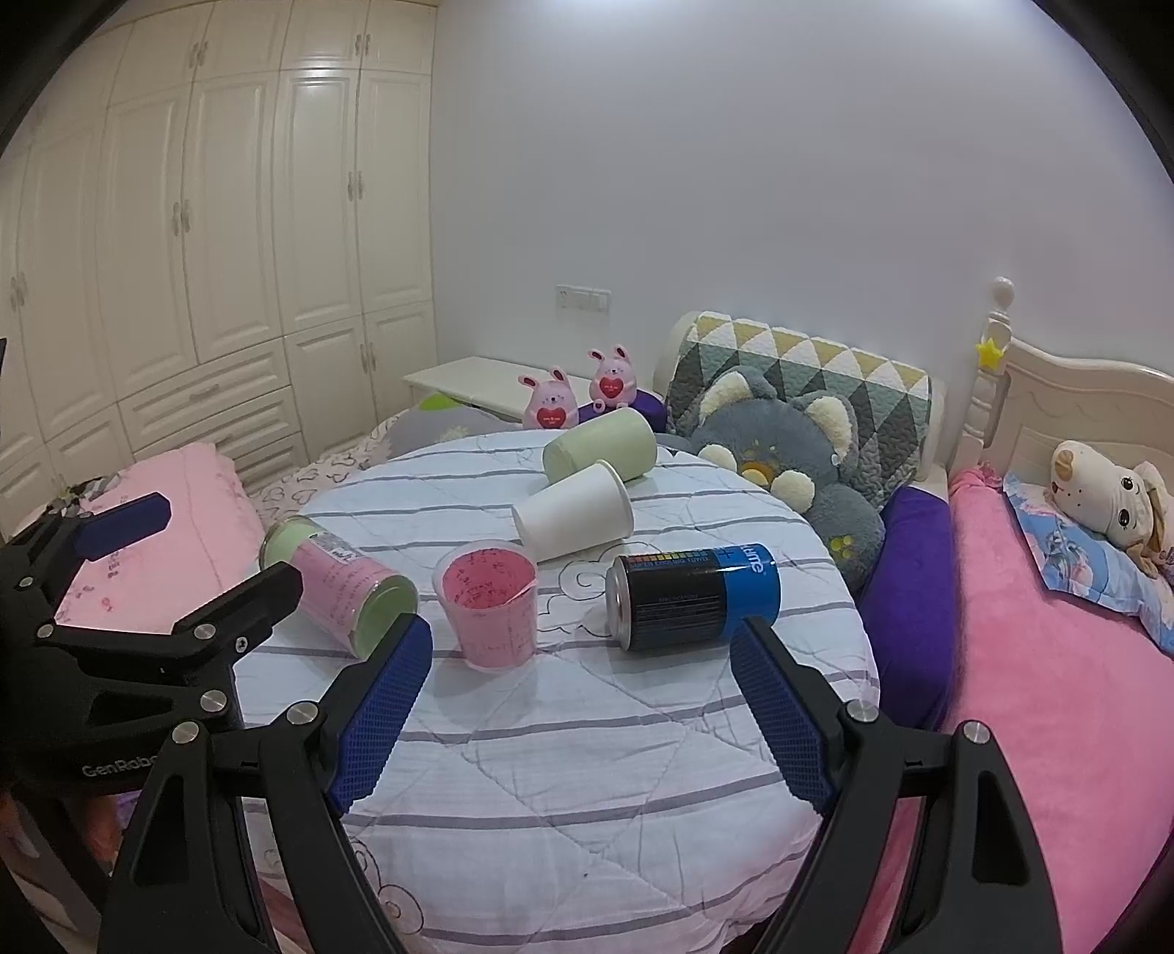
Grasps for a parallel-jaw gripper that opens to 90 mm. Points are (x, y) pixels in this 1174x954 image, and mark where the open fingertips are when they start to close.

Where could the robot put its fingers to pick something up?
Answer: [[424, 617], [553, 599]]

